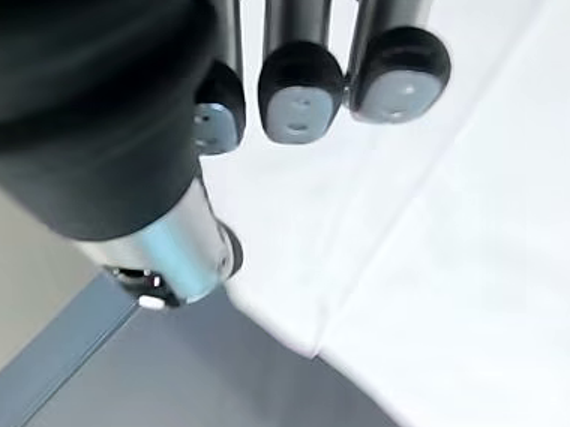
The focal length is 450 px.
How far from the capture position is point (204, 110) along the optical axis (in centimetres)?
9.9

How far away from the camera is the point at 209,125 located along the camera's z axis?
0.337 ft

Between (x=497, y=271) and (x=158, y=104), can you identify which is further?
(x=497, y=271)

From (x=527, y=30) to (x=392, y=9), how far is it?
0.666 feet

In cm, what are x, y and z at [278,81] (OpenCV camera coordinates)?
(-0.2, -3.0, 10.1)

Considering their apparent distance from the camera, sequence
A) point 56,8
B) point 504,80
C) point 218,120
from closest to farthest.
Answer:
1. point 56,8
2. point 218,120
3. point 504,80

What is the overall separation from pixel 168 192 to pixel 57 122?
32 mm

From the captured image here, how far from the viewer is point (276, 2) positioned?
0.346 ft

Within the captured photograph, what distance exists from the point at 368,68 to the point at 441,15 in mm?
207

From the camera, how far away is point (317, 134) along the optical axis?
11.1 centimetres

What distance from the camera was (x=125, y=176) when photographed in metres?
0.076

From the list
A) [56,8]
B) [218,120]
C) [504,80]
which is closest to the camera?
[56,8]

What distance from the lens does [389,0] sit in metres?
0.098

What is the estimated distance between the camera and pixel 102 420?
126.2cm

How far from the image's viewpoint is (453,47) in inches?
11.02

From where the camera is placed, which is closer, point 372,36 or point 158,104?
point 158,104

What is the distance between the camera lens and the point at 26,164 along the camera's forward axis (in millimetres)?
62

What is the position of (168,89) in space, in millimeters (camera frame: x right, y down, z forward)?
(-16, -17, 61)

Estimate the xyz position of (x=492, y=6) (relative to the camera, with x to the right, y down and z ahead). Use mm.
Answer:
(116, -117, 259)

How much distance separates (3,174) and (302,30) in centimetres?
7.5

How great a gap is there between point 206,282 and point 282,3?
0.240 feet
